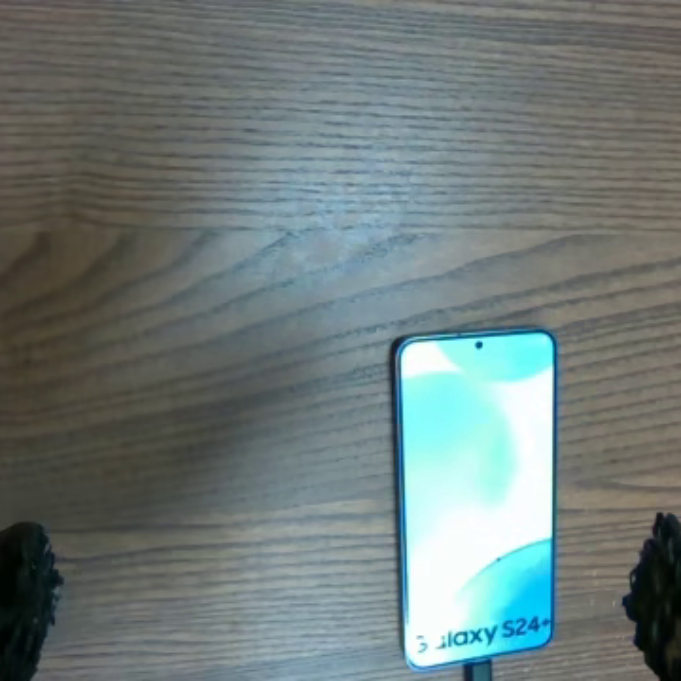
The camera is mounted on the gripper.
With a tolerance of 5 cm, is the gripper pointed at the phone near x=473, y=377? Write 1 for yes and 0 for no.
0
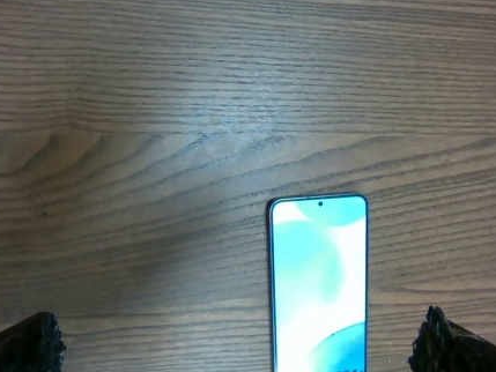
With a tolerance of 4.1 cm, is the gripper pointed at the phone near x=317, y=223? Write 1 for yes and 0 for no.
0
